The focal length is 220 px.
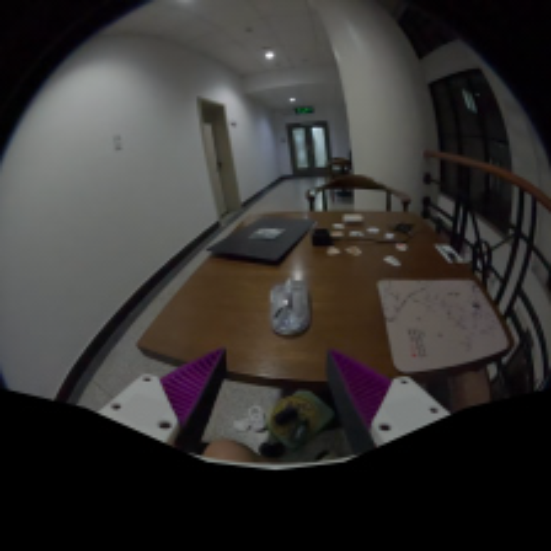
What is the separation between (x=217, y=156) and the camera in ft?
11.24

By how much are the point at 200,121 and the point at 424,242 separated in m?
3.16

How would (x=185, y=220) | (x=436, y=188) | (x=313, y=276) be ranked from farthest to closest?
1. (x=185, y=220)
2. (x=436, y=188)
3. (x=313, y=276)

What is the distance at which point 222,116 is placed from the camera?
2953 mm

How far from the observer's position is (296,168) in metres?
6.43

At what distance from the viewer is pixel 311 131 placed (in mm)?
5637

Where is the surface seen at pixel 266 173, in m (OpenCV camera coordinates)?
(-0.246, -2.760, 5.415)

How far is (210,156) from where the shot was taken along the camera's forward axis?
315.8 centimetres

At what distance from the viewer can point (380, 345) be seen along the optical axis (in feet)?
0.89

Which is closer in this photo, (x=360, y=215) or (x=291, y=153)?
(x=360, y=215)

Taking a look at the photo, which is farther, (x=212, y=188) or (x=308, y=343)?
(x=212, y=188)

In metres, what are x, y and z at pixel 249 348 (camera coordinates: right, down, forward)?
(-0.039, 0.108, 0.304)

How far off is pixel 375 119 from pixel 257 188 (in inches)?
154.55

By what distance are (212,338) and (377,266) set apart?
1.206 feet

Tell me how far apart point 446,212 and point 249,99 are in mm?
4945

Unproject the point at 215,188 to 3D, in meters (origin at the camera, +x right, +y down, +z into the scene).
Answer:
(-1.048, -1.496, 3.411)

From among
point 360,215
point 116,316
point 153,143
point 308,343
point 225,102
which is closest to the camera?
point 308,343

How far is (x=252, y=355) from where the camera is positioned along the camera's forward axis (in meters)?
0.29

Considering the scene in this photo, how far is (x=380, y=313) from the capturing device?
32.3 centimetres

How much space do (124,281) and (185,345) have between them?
1.78m

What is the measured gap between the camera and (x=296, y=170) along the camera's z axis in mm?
6488

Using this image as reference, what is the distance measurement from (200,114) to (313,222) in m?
2.89
